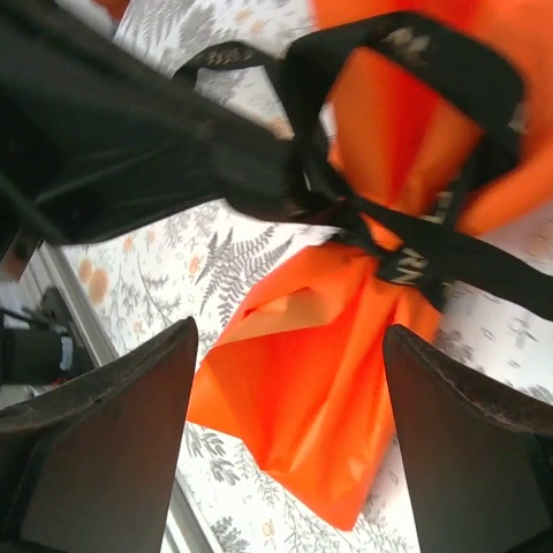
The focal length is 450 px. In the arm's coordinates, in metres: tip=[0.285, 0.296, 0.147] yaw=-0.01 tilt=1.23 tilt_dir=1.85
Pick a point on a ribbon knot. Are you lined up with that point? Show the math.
Ribbon knot: at (407, 259)
Spot straight below the gripper: (441, 358)
Offset right in the image ≈ 0.011 m (as if seen from straight overhead; perspective puts the point's pixel left of the landing spot)
Offset up in the image ≈ 0.040 m
Image right, in the arm's axes = (cos(yaw), sin(yaw)) = (cos(-0.01), sin(-0.01)) = (1.000, -0.010)
Image up, in the arm's axes = (-sin(yaw), cos(yaw)) = (0.010, 1.000)
Move = offset right × image right + offset up × image up = 0.011 × (1.000, -0.010) + 0.040 × (0.010, 1.000) = (0.011, 0.040) m
Target = tip + move = (0.285, 0.296) + (0.011, 0.040) = (0.296, 0.336) m
Length of the move = √(0.011² + 0.040²) = 0.041 m
Lined up (within 0.02 m)? 0.041 ≥ 0.02, so no
